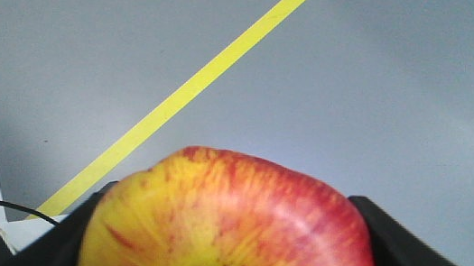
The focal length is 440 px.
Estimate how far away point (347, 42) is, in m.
1.325
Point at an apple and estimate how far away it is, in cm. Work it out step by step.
Position in the image: (216, 247)
Edge pixels: (81, 246), (369, 246)
Span in the image = 369 - 81 = 288 px
Actual span ~ 6.2 cm
Depth = focal length * actual span / span in the image = 440 * 6.2 / 288 = 9.5 cm
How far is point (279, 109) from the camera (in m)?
1.258
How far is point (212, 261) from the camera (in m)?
0.091
